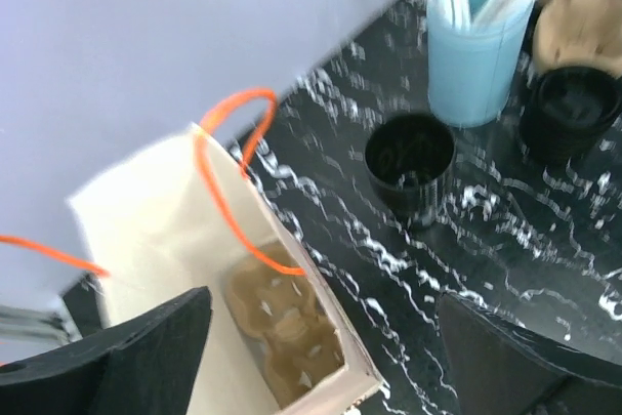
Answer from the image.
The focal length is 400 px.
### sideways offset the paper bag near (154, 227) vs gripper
left by 15.7 cm

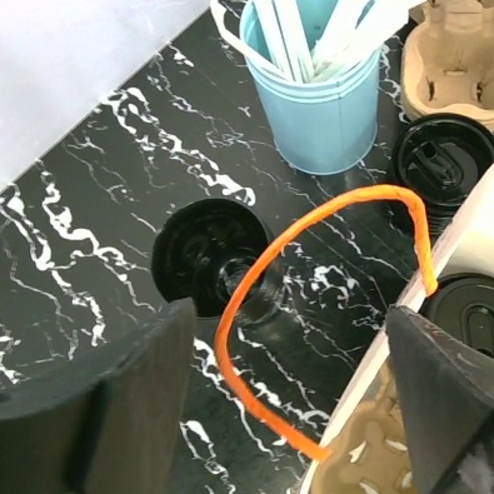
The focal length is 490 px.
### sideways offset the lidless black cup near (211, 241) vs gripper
left by 7.0 cm

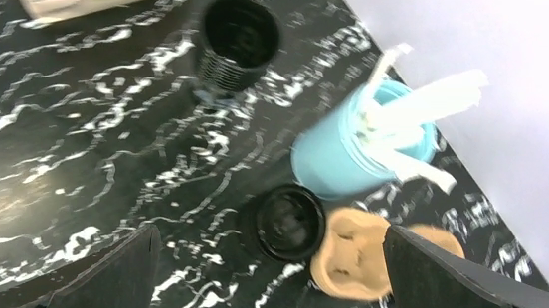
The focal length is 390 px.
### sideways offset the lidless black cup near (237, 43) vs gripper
left by 4.2 cm

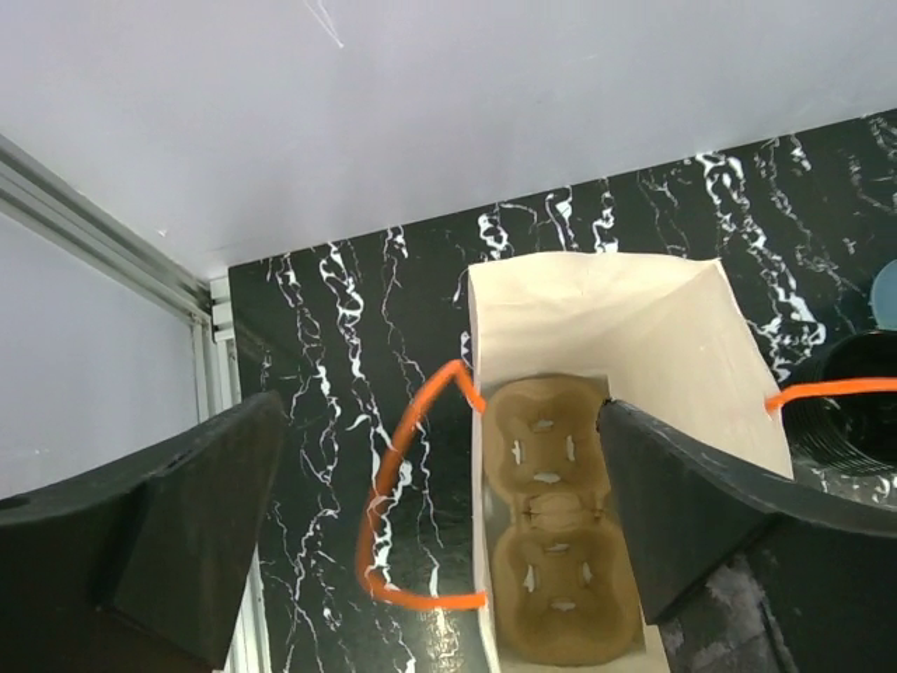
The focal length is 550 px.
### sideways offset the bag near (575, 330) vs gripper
right by 7.7 cm

